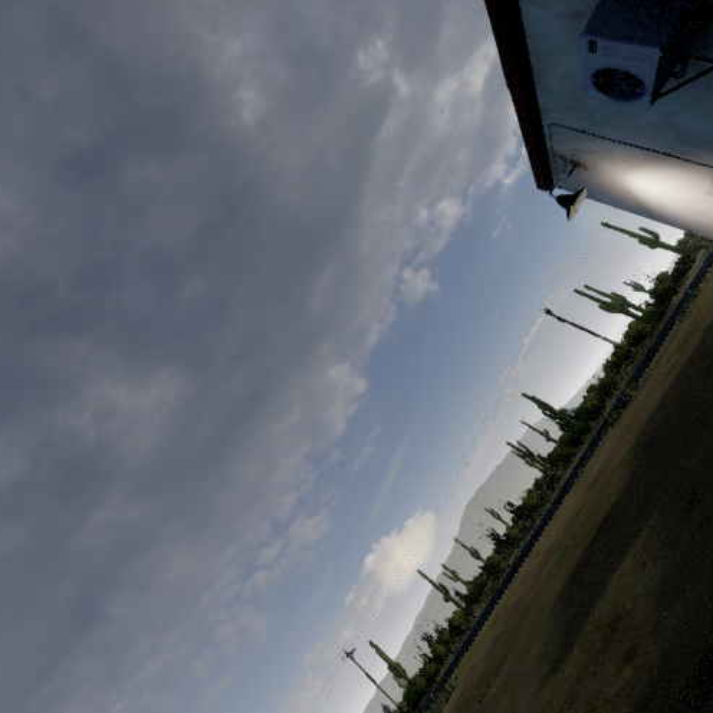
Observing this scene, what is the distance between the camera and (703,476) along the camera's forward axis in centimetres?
846

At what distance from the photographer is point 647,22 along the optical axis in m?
3.11

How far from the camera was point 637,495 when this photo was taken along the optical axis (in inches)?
495

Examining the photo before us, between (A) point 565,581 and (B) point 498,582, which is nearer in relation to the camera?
(A) point 565,581

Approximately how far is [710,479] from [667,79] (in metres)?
7.05

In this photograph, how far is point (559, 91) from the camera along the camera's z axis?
4.89 metres

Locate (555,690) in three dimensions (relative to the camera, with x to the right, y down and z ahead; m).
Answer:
(3.92, 6.58, 9.51)

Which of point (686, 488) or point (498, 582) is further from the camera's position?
point (498, 582)

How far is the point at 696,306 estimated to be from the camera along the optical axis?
2247 centimetres

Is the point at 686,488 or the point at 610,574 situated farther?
the point at 610,574

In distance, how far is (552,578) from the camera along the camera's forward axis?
58.1 ft

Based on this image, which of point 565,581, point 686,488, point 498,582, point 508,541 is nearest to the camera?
point 686,488

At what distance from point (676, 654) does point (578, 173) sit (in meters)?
6.29

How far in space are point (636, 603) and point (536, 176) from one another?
7.36 m

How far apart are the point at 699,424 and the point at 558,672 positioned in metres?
6.27

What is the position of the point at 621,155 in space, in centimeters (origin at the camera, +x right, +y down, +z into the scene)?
(317, -242, 560)

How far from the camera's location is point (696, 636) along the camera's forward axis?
5.55 metres

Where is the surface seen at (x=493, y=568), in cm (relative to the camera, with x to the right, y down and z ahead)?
(1342, 2072, 4661)

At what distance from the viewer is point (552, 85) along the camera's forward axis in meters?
4.85

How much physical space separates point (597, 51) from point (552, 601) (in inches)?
644

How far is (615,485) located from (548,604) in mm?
4575

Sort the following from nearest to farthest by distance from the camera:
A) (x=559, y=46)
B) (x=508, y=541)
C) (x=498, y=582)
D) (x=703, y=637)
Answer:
(x=559, y=46) < (x=703, y=637) < (x=498, y=582) < (x=508, y=541)

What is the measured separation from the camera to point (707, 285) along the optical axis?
2296 centimetres
